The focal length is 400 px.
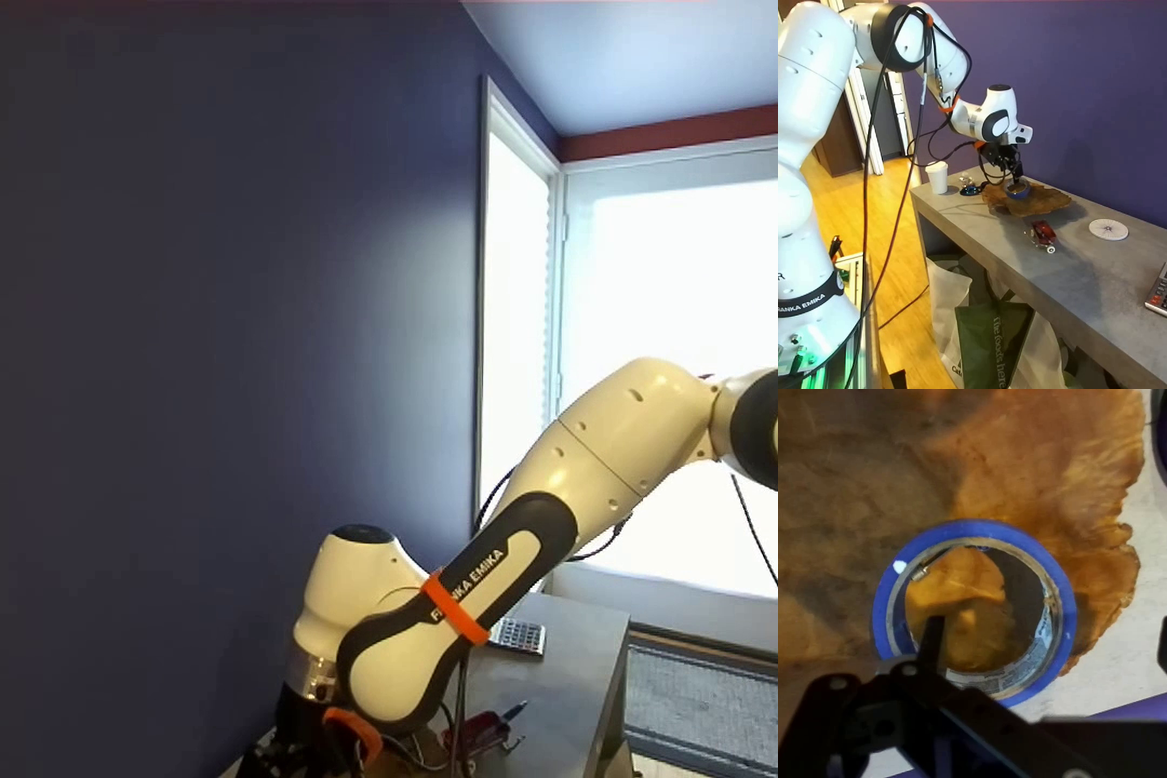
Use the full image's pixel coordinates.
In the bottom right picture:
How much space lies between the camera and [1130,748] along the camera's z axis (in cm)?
8.6

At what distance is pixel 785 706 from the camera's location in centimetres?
20.0

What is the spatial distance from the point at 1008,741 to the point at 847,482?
139 millimetres

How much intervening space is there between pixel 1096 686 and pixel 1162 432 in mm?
186

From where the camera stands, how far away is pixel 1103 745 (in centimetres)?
8.7

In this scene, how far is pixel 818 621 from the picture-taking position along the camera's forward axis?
0.676 feet

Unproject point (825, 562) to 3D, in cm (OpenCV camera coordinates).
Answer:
(-7.1, -1.0, 19.4)

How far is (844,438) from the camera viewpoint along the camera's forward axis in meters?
0.167

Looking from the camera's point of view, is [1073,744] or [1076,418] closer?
[1073,744]

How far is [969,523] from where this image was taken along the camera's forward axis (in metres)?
0.177

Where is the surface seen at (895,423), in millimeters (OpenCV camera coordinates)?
(-32, -67, 166)

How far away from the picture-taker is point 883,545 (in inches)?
7.70

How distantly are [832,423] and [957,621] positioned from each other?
4.57 inches

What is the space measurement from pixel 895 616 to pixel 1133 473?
0.410 feet

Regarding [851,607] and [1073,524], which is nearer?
[1073,524]

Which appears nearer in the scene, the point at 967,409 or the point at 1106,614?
the point at 967,409

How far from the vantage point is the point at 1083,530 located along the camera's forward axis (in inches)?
7.02
